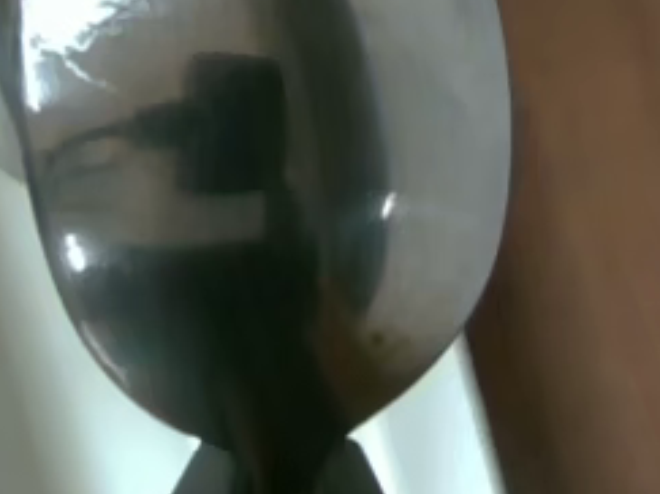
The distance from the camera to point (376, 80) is 8 cm.
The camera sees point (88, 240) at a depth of 8 cm.
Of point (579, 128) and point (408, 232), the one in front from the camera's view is point (408, 232).
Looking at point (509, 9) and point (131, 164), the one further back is point (509, 9).
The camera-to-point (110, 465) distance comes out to 21 cm.
